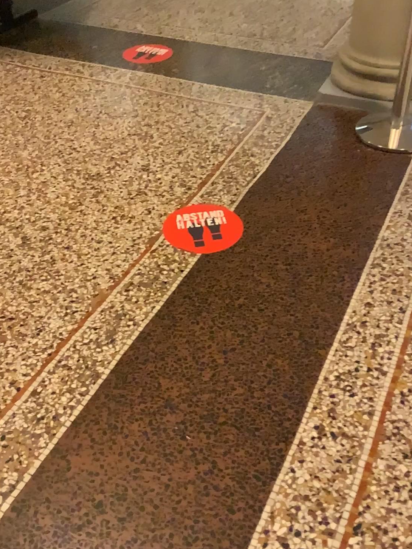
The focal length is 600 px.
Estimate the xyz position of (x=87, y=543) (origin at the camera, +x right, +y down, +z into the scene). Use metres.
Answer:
(-0.26, 0.59, 1.35)

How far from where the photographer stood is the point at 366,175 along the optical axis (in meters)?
2.45

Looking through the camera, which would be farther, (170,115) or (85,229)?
(170,115)

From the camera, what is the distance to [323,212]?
2.26 meters

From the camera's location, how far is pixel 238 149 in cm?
263

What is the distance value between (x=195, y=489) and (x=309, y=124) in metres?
1.87

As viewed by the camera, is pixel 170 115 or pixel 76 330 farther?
pixel 170 115

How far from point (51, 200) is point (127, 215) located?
1.08 feet

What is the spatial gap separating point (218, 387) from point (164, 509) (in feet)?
1.20

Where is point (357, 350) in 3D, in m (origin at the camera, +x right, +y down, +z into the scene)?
(0.44, 0.22, 1.75)

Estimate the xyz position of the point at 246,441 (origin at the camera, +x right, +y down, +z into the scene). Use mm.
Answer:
(102, 417, 1533)

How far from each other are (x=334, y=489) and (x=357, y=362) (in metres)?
0.40

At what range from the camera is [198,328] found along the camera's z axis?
1.83 m

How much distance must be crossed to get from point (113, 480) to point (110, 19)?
11.3 ft

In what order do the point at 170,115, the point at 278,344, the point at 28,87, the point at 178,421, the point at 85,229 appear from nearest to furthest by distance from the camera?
the point at 178,421, the point at 278,344, the point at 85,229, the point at 170,115, the point at 28,87

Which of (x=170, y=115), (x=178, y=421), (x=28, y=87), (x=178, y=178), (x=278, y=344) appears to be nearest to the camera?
(x=178, y=421)

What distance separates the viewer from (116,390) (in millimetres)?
1665

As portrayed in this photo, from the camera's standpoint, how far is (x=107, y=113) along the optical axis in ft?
9.58

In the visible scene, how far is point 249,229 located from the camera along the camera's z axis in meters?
2.20

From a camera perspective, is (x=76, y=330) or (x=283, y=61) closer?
(x=76, y=330)

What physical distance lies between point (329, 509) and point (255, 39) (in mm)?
3027

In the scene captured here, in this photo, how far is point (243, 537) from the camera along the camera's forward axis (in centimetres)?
135

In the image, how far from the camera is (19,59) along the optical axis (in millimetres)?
3490
